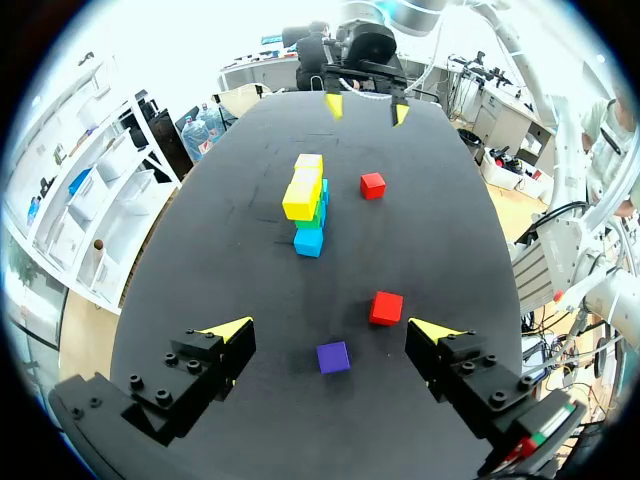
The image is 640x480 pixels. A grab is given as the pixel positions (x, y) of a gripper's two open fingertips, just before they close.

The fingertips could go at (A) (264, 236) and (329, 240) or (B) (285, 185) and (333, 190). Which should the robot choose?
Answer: B

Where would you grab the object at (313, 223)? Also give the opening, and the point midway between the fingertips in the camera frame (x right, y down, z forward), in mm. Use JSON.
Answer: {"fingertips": [[279, 196], [337, 199]], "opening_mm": 76, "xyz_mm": [-28, -60, 262]}

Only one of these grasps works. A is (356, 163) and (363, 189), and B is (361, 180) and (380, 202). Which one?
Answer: B

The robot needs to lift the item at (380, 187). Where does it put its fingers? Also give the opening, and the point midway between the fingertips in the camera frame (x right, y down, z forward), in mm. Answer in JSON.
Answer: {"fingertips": [[353, 194], [387, 184]], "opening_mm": 67, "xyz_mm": [69, -93, 339]}

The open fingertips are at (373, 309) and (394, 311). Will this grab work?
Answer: No

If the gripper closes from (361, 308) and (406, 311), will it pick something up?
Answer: Yes

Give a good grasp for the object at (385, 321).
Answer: [[362, 307], [404, 315]]

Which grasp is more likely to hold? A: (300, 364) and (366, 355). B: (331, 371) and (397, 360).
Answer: A

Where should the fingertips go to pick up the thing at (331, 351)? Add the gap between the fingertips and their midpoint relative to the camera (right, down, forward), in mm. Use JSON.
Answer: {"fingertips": [[310, 361], [355, 353]], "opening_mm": 51, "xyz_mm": [4, 125, 210]}

